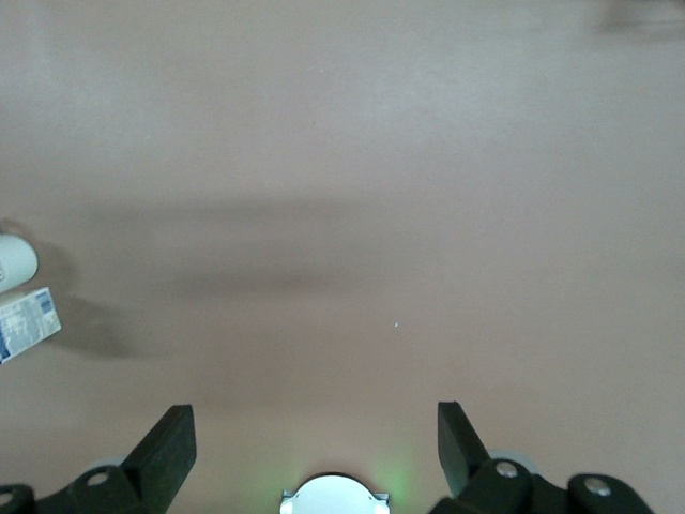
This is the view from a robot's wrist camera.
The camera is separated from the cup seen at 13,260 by 0.581 m.
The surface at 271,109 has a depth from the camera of 0.550 m.
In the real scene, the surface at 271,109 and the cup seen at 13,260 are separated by 0.424 m, point to point.
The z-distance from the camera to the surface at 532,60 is 0.513 m.
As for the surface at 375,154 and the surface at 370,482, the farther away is the surface at 370,482.
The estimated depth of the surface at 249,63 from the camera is 0.535 m.
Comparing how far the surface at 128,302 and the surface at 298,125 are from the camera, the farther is the surface at 128,302.
